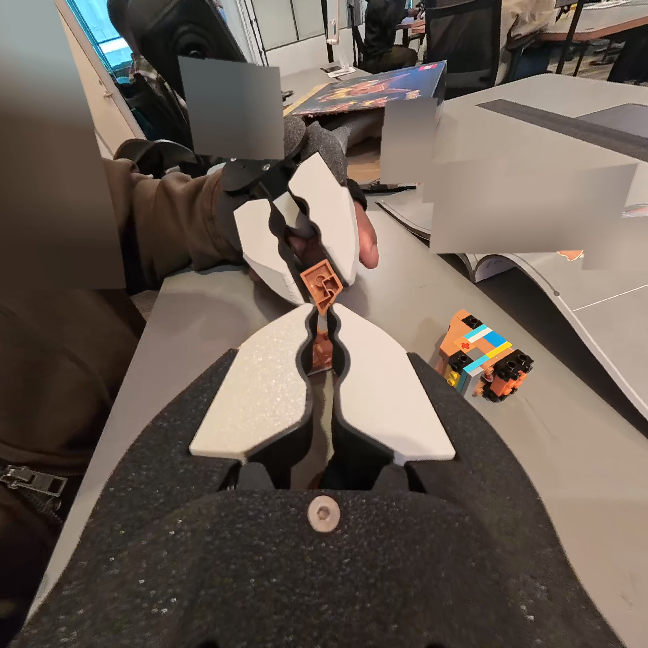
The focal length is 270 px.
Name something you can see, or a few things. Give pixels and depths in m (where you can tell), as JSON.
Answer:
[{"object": "part-built multicoloured lego model", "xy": [480, 361], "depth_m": 0.149}, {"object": "open manual", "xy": [508, 270]}, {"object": "lego box", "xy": [368, 91], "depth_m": 0.456}]

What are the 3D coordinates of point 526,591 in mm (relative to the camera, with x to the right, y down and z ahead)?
(31, 41, 42)

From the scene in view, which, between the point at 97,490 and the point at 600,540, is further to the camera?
the point at 97,490

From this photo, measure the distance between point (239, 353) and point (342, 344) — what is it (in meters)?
0.04

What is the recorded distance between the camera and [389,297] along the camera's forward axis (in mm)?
242

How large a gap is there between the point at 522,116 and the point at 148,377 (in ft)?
2.15

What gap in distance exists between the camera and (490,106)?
0.51 meters

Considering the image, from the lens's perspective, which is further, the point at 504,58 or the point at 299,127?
the point at 504,58

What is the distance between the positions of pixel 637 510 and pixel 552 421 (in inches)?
1.74

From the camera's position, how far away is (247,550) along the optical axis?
4.5cm

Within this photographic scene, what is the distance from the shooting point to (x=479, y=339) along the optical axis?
0.16 m

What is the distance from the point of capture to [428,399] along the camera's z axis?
0.257 feet

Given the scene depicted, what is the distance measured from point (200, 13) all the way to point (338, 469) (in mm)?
250

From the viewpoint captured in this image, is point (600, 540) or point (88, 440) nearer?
point (600, 540)

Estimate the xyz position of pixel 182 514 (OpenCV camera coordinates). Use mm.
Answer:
(-26, 35, 49)

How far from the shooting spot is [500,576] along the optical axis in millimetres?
43

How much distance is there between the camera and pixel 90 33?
10.810ft

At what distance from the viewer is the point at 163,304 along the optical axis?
0.30 m
